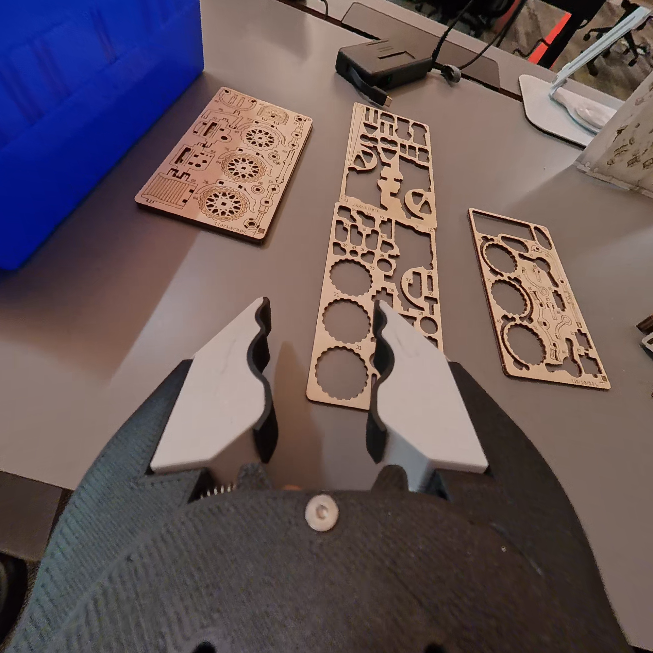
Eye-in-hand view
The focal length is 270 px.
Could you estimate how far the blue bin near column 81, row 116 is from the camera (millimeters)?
161 mm

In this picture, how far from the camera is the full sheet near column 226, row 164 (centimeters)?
22.0 cm

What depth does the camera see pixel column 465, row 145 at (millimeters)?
321 mm

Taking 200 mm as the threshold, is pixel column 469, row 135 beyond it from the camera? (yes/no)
yes

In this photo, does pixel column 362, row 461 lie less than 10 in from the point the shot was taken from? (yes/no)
yes

